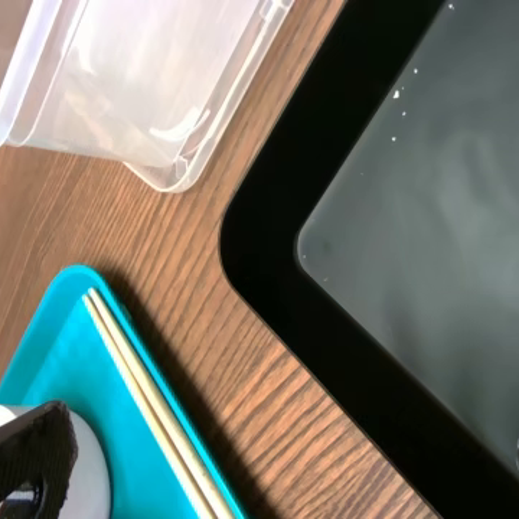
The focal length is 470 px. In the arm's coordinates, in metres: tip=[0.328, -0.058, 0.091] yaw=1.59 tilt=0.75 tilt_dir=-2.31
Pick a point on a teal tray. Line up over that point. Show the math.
Teal tray: at (62, 368)
Where the gripper would land: (443, 362)
Gap right in the picture ≈ -0.272 m
Gap up in the picture ≈ -0.031 m
Picture right, in the arm's axes = (cos(yaw), sin(yaw)) = (cos(1.59), sin(1.59)) = (-0.019, 1.000)
Picture up, in the arm's axes = (-sin(yaw), cos(yaw)) = (-1.000, -0.019)
Move = gap right × picture right + gap up × picture up = -0.272 × (-0.019, 1.000) + (-0.031) × (-1.000, -0.019) = (0.036, -0.271) m
Goal = tip + move = (0.328, -0.058) + (0.036, -0.271) = (0.364, -0.329) m
Length of the move = √(0.036² + (-0.271)²) = 0.273 m
Already lined up (within 0.02 m)? 0.273 ≥ 0.02, so no
